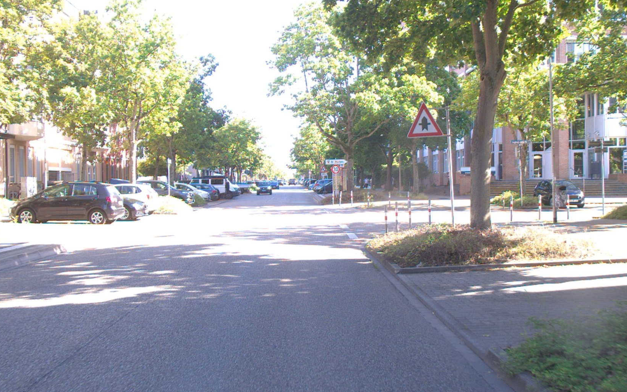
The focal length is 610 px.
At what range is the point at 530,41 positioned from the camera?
43.9 ft

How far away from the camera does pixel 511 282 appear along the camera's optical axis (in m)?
9.02

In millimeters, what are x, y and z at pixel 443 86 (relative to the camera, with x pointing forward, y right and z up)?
(43385, 9268, 7374)

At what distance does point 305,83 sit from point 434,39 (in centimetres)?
2948

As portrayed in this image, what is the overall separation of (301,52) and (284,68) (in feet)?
4.86

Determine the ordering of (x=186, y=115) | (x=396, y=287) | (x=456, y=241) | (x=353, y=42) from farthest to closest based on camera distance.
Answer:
(x=186, y=115), (x=353, y=42), (x=456, y=241), (x=396, y=287)

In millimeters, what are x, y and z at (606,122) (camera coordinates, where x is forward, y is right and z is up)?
(45711, 22045, 5248)

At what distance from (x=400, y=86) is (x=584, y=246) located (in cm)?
3044

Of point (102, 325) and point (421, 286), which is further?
point (421, 286)

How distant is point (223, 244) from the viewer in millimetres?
15088

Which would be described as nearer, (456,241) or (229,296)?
(229,296)

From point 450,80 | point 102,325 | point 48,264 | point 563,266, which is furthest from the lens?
point 450,80

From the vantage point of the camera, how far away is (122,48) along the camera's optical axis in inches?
1143

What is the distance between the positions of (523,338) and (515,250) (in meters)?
5.57

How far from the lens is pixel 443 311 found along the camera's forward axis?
737 cm

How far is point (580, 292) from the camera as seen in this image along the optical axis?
8030 mm

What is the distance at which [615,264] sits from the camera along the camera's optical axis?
33.9 feet

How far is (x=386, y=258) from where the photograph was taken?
11.8m

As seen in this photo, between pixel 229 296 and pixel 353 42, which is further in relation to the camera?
pixel 353 42

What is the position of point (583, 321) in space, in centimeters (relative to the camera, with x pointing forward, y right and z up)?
(503, 222, -98)

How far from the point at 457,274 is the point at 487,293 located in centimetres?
168

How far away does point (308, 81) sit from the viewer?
45113mm

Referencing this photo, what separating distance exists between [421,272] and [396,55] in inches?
298
